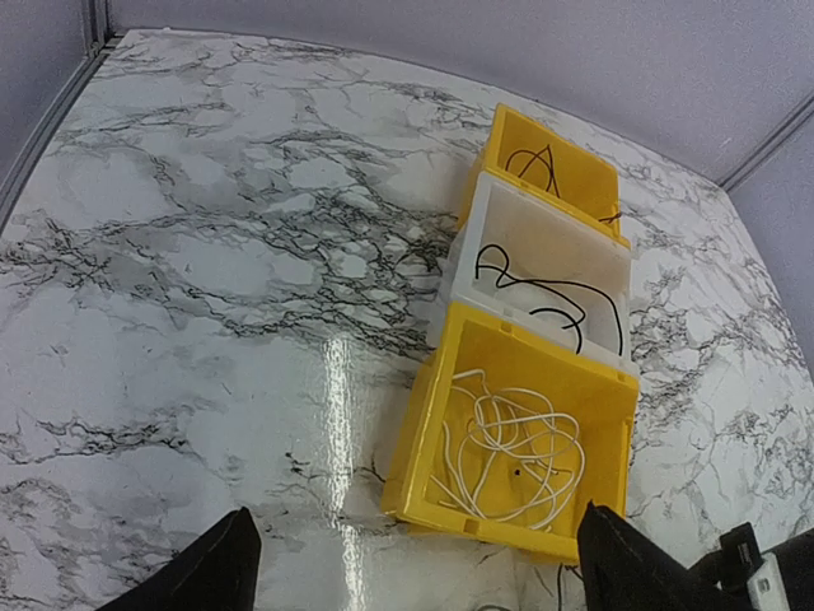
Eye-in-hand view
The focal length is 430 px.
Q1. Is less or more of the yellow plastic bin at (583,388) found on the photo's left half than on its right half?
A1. less

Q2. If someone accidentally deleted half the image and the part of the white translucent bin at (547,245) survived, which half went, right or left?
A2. left

